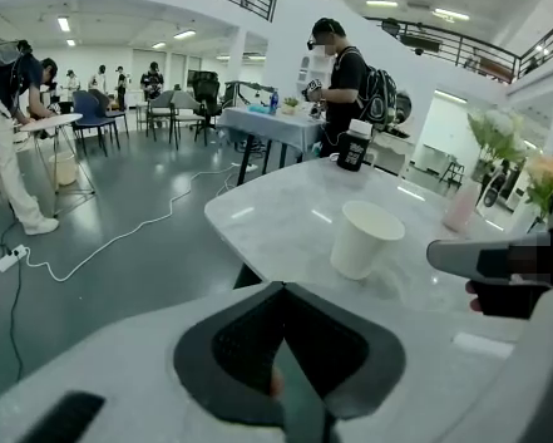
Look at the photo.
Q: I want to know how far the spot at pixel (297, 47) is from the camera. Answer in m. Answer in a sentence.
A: The camera is 2.97 metres from the spot at pixel (297, 47).
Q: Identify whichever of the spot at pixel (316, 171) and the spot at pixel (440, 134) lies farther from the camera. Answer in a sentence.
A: The spot at pixel (440, 134) is further.
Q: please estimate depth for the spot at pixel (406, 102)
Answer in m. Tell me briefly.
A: 2.43 metres, roughly.
